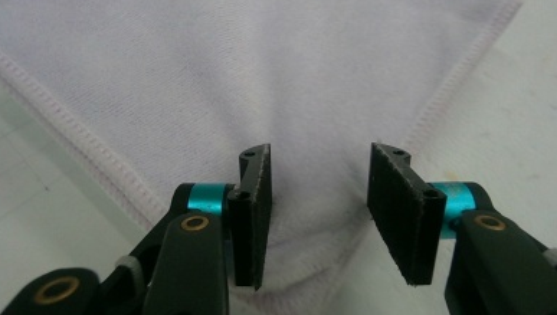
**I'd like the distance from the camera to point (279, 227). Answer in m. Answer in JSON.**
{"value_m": 0.102}

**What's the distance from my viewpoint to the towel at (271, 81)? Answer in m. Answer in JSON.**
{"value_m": 0.155}

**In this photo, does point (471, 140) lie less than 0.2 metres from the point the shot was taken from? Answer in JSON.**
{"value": true}

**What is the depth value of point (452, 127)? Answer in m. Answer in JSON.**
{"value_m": 0.147}

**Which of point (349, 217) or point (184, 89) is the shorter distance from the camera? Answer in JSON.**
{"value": "point (349, 217)"}

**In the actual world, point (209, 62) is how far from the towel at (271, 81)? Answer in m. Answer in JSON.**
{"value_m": 0.035}

